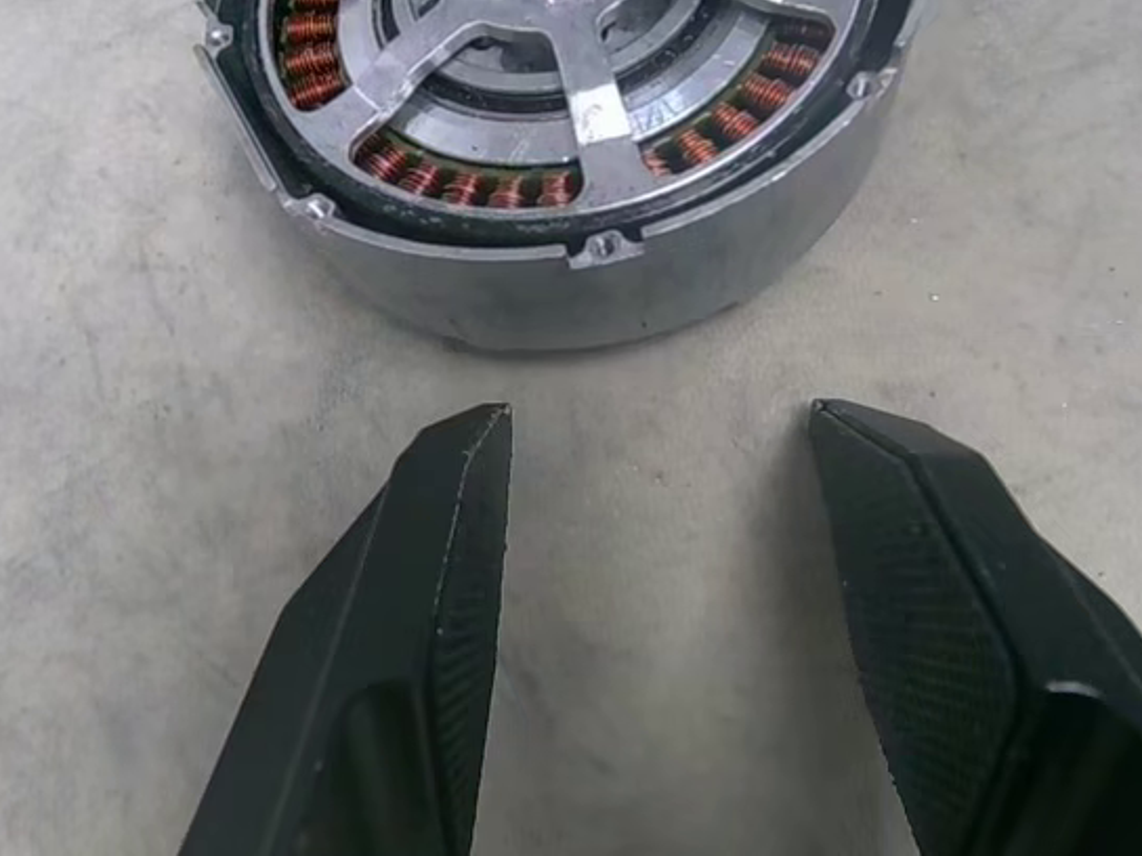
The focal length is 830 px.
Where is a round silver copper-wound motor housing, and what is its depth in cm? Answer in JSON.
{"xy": [561, 91], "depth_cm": 9.8}
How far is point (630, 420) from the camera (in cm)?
10.7
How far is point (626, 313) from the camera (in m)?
0.10
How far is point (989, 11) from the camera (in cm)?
12.3
